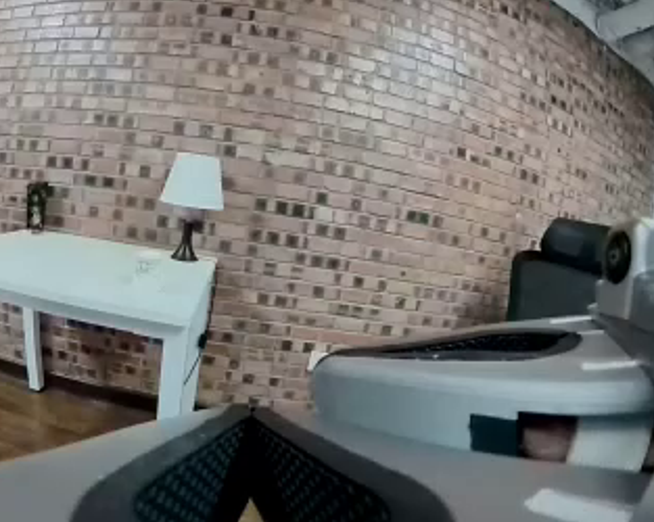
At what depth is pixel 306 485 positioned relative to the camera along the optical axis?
0.08m

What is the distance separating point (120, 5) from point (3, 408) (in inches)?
73.68

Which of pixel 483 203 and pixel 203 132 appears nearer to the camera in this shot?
pixel 203 132

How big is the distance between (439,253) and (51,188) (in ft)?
5.53

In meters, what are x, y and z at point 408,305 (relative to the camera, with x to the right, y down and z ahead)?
(0.365, 0.198, 1.427)

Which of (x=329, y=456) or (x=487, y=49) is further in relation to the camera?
(x=487, y=49)

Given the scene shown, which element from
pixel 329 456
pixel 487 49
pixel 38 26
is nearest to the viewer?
pixel 329 456

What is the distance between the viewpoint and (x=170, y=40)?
0.97 m

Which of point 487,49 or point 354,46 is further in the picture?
point 487,49

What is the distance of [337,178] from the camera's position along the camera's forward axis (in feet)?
4.06

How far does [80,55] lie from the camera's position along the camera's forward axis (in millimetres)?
872

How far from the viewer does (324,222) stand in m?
1.25

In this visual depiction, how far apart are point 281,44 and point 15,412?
6.483 feet

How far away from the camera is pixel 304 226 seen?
48.67 inches

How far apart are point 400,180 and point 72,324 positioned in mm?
1559

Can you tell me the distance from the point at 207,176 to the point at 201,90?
1.311 ft

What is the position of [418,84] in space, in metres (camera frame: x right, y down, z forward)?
(0.414, -0.736, 1.256)

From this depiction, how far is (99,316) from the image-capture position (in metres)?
0.55

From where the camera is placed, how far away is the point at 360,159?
49.09 inches

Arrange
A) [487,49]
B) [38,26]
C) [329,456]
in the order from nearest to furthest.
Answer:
1. [329,456]
2. [38,26]
3. [487,49]

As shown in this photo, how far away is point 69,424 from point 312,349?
1.14 meters

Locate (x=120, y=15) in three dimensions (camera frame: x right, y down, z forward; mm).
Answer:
(-770, -1011, 885)

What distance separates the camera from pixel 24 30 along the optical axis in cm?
75.9
